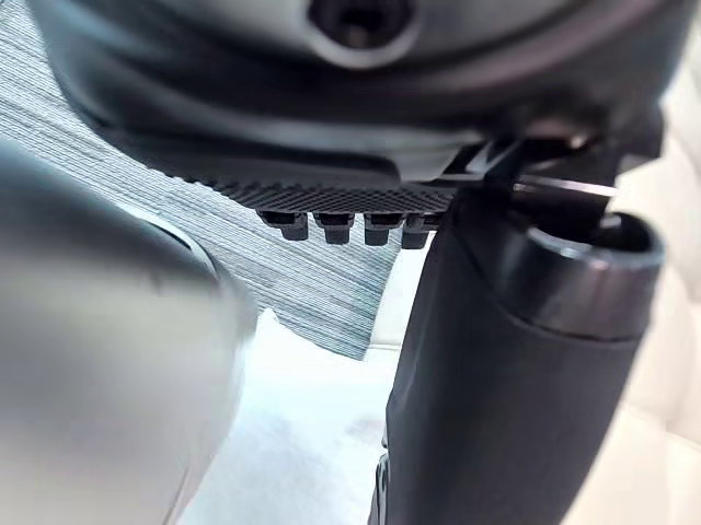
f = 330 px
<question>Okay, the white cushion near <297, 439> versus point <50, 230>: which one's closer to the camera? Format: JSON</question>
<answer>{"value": "point <50, 230>"}</answer>
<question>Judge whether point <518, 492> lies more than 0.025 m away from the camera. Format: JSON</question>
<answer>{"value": true}</answer>
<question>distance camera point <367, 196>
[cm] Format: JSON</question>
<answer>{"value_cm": 7.5}</answer>
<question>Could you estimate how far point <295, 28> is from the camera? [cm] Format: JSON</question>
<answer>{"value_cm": 3.9}</answer>
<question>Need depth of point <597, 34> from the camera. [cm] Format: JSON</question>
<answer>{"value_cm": 3.7}</answer>
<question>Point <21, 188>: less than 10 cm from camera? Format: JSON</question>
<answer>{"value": true}</answer>
